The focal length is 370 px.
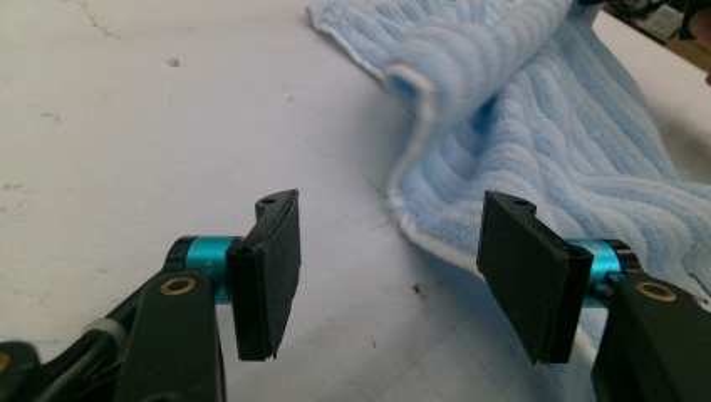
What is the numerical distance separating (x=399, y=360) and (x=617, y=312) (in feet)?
0.227

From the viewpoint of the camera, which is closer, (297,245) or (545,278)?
(545,278)

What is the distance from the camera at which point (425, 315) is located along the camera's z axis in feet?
0.424

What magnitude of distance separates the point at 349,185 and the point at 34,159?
0.115 metres

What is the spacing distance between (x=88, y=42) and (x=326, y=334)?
0.175 m

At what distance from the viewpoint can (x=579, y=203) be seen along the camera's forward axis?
0.549ft

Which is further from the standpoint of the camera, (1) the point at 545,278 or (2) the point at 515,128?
(2) the point at 515,128

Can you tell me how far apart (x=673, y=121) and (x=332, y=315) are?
13.40 inches

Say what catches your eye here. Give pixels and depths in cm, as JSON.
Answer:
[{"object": "towel", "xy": [537, 133], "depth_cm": 19.0}]

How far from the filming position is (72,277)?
10.7 cm

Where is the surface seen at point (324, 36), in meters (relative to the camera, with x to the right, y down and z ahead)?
(-0.020, -0.106, 0.232)

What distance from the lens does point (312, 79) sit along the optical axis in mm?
200

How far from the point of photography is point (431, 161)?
170mm

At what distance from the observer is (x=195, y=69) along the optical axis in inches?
7.04

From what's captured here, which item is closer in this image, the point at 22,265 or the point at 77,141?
the point at 22,265

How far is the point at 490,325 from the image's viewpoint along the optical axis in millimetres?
134

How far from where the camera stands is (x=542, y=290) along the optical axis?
0.074 metres

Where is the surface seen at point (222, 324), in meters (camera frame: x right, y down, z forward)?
(-0.034, 0.031, 0.091)
